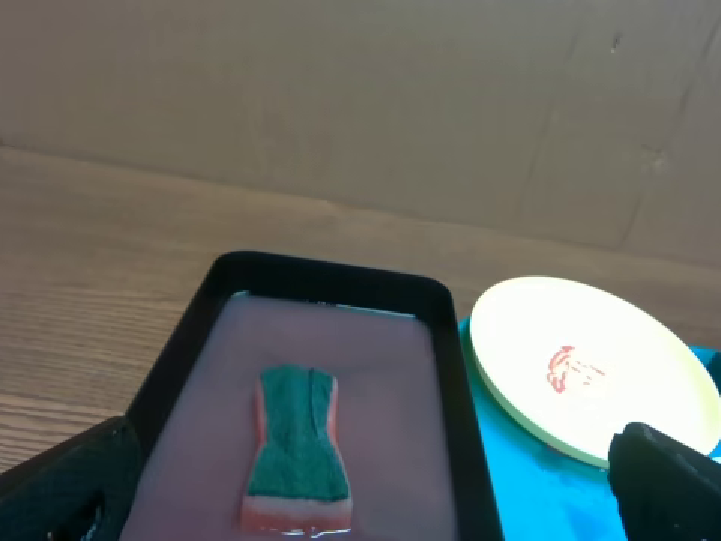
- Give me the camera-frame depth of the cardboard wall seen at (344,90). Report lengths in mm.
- 556 millimeters.
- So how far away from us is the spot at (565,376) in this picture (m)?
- 0.357 meters.
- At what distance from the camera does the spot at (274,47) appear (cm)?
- 54.1 centimeters.
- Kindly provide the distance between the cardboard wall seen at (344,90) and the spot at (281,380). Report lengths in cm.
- 38.0 centimeters.
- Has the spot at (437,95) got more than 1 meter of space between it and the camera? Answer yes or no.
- No.
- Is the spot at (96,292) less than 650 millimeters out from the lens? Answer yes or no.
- Yes.
